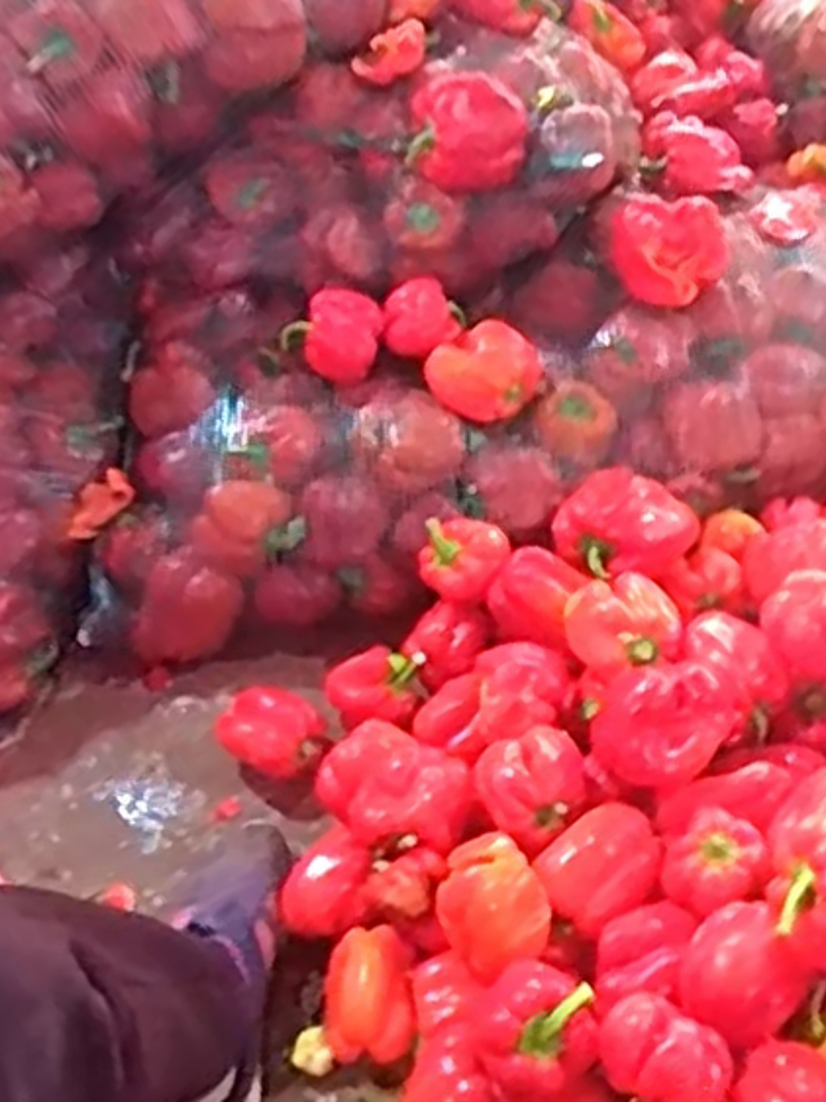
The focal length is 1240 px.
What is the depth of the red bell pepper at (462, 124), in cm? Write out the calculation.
Endpoints: (467, 70), (467, 193)
True size ≈ 11.2 cm
Size in pixels = 193 − 70 = 123 px
Depth = focal length × true size / size in pixels = 1240 × 11.2 / 123 = 112.9 cm
